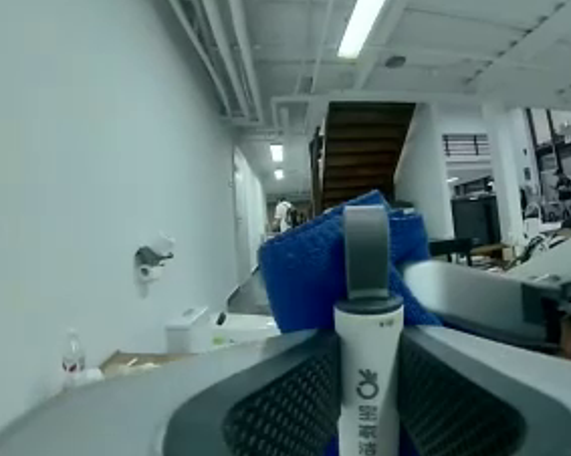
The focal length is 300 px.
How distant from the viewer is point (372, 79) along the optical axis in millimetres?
3283

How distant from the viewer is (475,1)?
1.790 metres

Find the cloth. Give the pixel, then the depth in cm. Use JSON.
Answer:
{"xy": [303, 263], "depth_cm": 10.6}

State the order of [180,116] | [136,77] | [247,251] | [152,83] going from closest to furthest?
[136,77] < [152,83] < [180,116] < [247,251]

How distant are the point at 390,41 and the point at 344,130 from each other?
4.866 feet

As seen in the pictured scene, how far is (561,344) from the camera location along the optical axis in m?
0.116

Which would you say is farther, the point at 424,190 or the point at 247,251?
the point at 247,251

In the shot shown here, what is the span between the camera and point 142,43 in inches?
61.64

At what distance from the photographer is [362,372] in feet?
0.337

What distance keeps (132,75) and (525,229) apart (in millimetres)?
4123

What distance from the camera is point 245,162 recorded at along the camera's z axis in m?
4.631

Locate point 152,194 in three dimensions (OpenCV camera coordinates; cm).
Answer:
(-80.0, -18.1, 184.0)

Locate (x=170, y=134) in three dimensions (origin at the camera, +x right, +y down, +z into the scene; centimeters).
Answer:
(-83.4, -63.7, 212.8)

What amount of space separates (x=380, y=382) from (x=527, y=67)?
440.1 centimetres

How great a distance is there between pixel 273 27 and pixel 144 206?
6.228ft

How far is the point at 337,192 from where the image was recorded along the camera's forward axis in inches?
170.40

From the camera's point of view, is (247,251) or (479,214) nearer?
(479,214)

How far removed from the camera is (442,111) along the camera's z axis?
3556mm
